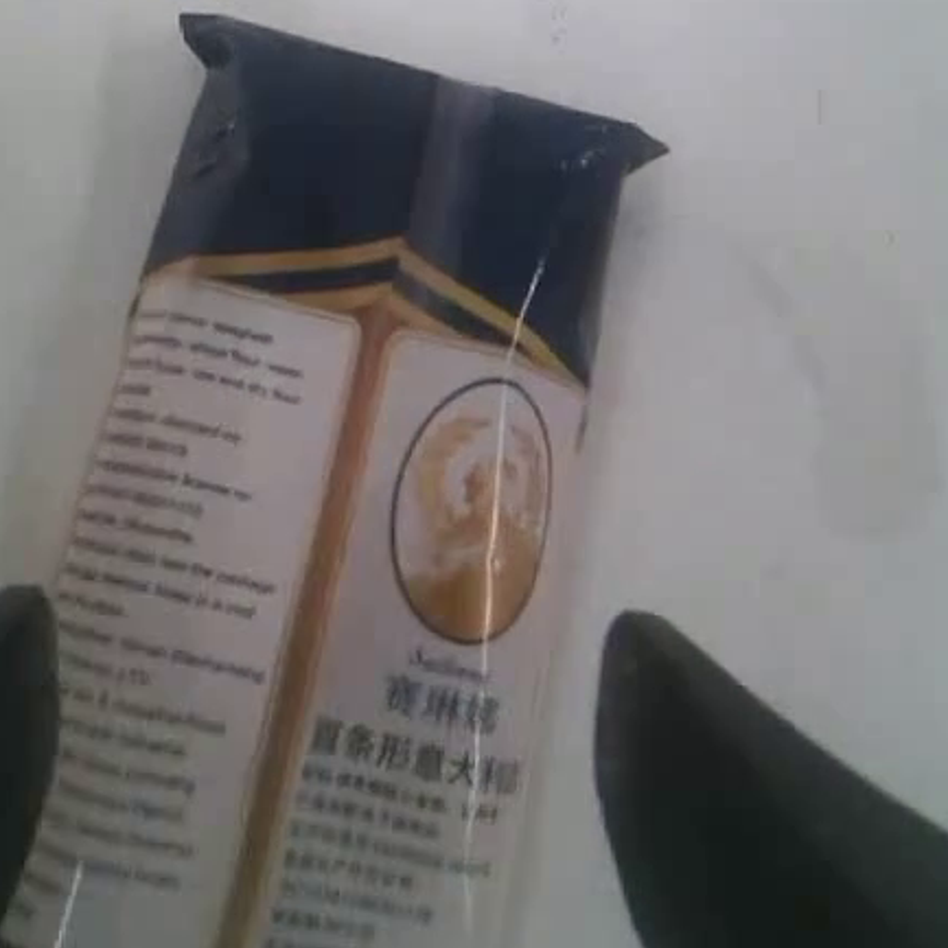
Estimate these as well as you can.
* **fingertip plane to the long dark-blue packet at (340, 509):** 6.8 cm
